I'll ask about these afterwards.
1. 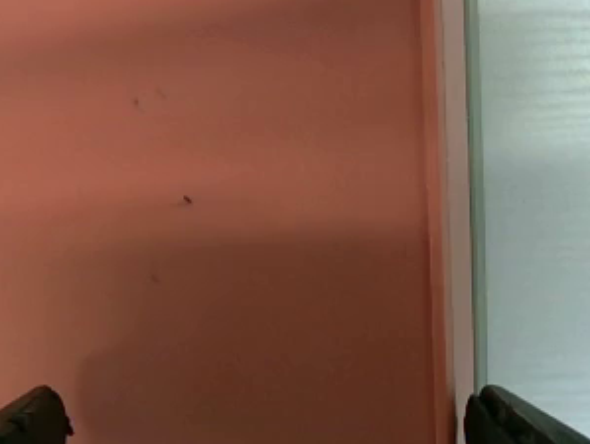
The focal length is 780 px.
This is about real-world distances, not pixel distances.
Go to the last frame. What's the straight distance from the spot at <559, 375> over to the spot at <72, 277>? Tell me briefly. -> approx 18.7 centimetres
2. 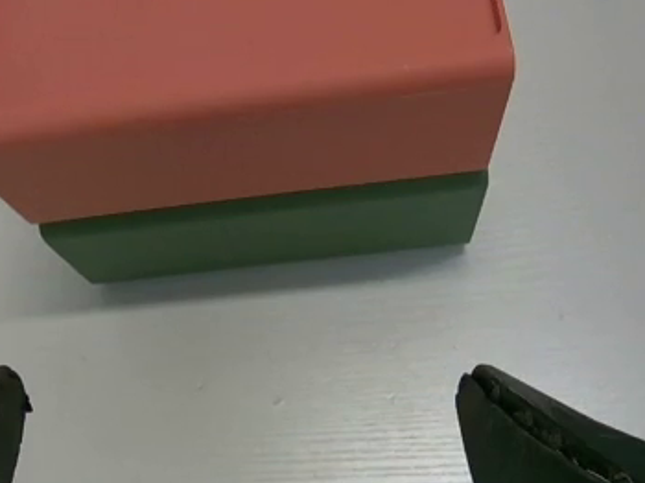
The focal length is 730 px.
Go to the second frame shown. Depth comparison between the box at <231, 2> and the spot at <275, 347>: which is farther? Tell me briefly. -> the spot at <275, 347>
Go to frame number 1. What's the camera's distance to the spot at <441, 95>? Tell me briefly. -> I'd estimate 12.7 centimetres.
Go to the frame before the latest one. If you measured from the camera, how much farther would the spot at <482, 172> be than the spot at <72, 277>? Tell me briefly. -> The gap is 11.5 centimetres.
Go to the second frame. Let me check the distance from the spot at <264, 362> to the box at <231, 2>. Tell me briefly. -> roughly 17.2 centimetres
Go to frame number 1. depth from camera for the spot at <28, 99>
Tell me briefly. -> It's about 14.8 centimetres away.
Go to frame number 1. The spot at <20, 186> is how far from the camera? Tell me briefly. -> Maybe 15.2 centimetres.
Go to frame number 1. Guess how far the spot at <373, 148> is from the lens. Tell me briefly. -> 13.1 centimetres from the camera.
